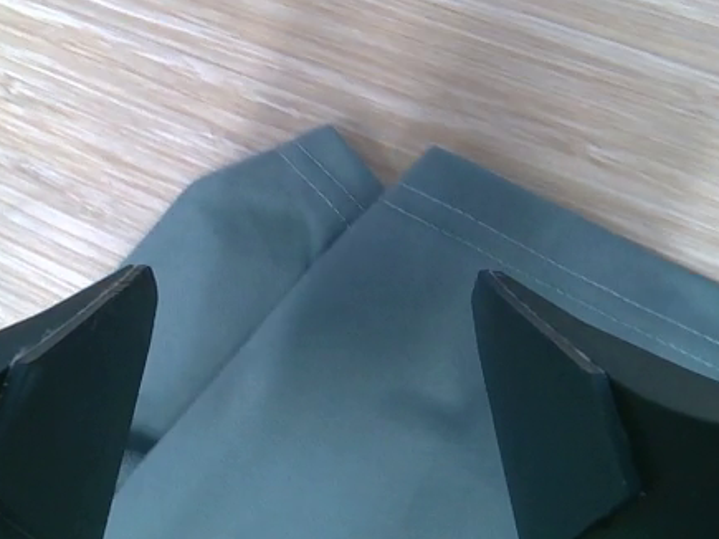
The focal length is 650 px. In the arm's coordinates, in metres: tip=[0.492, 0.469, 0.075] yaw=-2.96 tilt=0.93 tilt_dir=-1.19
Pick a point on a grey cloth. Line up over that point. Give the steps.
Grey cloth: pixel (331, 472)
Going straight down, the gripper lands at: (348, 274)
Gap right in the picture ≈ -0.006 m
Gap up in the picture ≈ -0.060 m
Picture right, in the arm's axes = (cos(yaw), sin(yaw)) = (cos(-2.96), sin(-2.96)) = (-0.984, -0.181)
Picture up, in the arm's axes = (-sin(yaw), cos(yaw)) = (0.181, -0.984)
Move = gap right * picture right + gap up * picture up = -0.006 * (-0.984, -0.181) + (-0.060) * (0.181, -0.984) = (-0.005, 0.060) m
New position = tip + move = (0.492, 0.469) + (-0.005, 0.060) = (0.487, 0.529) m
Distance to move = sqrt((-0.005)^2 + 0.060^2) = 0.060 m
Lined up to begin with (within 0.02 m)? 0.060 >= 0.02, so no
